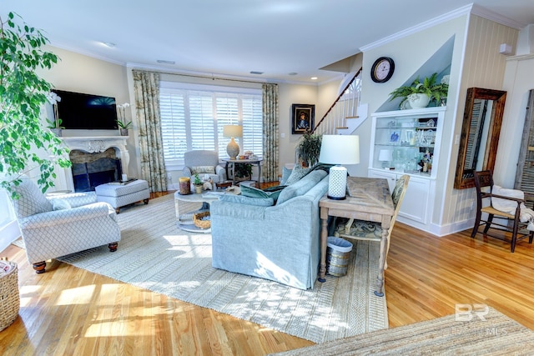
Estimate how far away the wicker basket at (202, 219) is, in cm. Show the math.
Edges: (203, 211), (203, 229)
Actual size: about 24.2 cm
Apparent size = 229 - 211 = 18 px
Focal length: about 260 px
Depth = focal length * actual size / apparent size = 260 * 24.2 / 18 = 349.6 cm
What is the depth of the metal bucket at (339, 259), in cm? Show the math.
Edges: (339, 237), (339, 277)
Actual size: about 37.0 cm
Apparent size = 277 - 237 = 40 px
Depth = focal length * actual size / apparent size = 260 * 37.0 / 40 = 240.5 cm
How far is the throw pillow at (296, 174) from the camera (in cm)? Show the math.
Edges: (283, 184), (309, 167)
Actual size: about 43.9 cm
Apparent size = sqrt((309 - 283)^2 + (184 - 167)^2) = 31 px
Depth = focal length * actual size / apparent size = 260 * 43.9 / 31 = 368.2 cm
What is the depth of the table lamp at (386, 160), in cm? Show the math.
Edges: (386, 148), (386, 168)
Actual size: about 30.2 cm
Apparent size = 168 - 148 = 20 px
Depth = focal length * actual size / apparent size = 260 * 30.2 / 20 = 392.6 cm
